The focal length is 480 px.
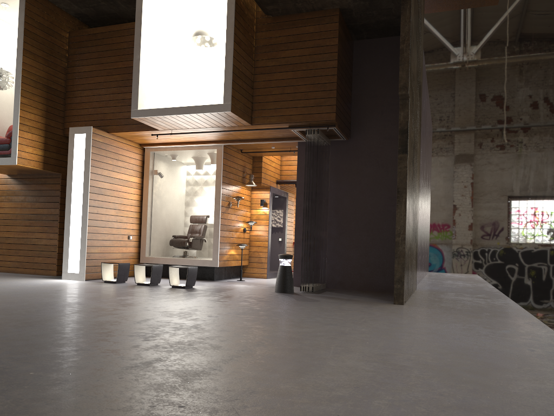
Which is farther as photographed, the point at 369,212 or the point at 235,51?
the point at 369,212

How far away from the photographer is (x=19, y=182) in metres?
10.8

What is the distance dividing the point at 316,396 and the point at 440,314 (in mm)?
4158

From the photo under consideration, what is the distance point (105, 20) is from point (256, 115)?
471 cm

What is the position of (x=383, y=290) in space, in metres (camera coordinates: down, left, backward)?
(1.15, -2.10, -9.40)

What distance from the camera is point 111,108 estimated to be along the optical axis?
10.0m

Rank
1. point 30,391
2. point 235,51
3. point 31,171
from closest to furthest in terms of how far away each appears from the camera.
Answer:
point 30,391, point 235,51, point 31,171

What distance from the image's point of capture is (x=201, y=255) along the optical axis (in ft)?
40.9

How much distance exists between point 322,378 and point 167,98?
7854mm

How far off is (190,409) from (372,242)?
7.51m

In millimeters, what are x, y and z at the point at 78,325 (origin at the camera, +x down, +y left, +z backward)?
(900, 1920, -4627)

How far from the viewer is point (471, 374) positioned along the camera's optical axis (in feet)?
10.8

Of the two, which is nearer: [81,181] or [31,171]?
[81,181]

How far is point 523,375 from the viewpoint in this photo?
11.0 feet

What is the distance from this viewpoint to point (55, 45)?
10.2 metres

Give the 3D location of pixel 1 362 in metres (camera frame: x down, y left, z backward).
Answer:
(0.86, 1.83, -3.18)

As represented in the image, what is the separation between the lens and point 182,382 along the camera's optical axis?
2861 millimetres

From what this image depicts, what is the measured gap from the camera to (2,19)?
10.6 meters

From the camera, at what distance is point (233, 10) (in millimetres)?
8124

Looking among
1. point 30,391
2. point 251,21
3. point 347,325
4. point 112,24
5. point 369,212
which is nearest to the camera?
point 30,391

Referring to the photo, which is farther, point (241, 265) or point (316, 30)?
point (241, 265)

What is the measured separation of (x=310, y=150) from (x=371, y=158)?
1511 millimetres

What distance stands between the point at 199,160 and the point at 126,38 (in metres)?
3.10
